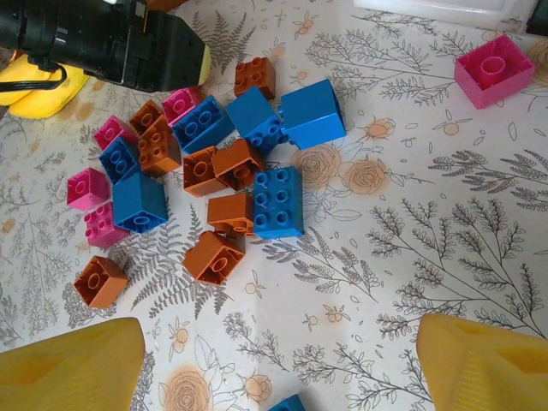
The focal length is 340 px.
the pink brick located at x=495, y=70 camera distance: 21.0 cm.
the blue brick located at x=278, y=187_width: 3.4 cm.
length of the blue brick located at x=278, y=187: 4.9 cm.
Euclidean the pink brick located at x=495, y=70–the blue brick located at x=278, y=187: 15.9 cm.
